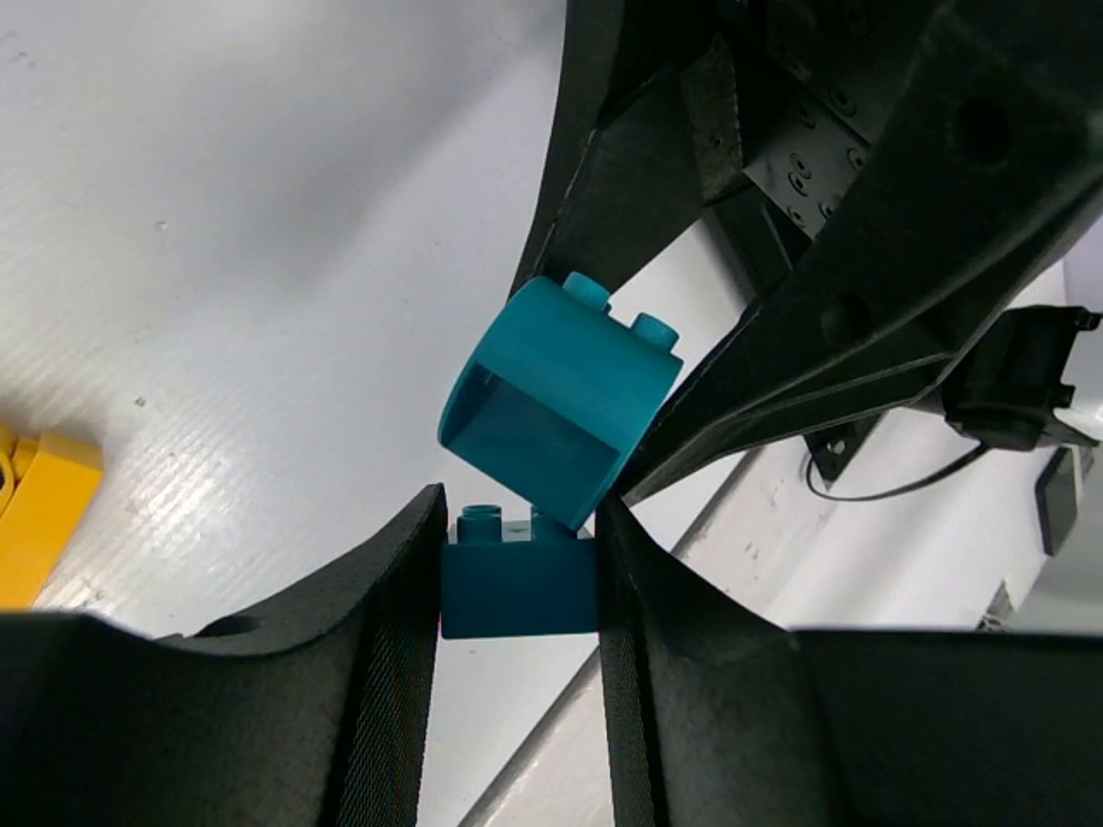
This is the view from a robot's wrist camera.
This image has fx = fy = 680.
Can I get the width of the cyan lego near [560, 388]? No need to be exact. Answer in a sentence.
My estimate is 3 cm.
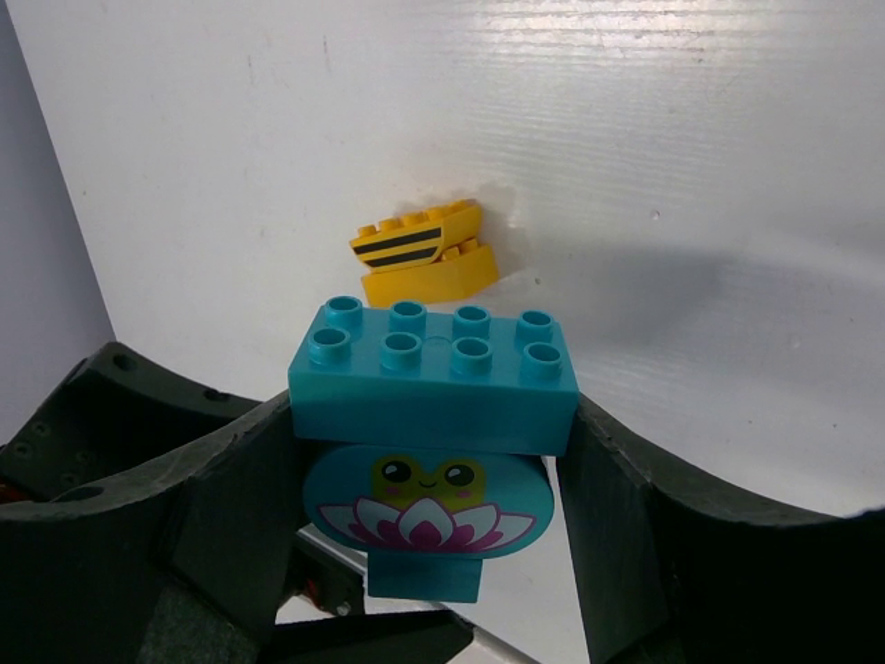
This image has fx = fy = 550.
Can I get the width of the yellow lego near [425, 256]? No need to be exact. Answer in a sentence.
My estimate is 6 cm.
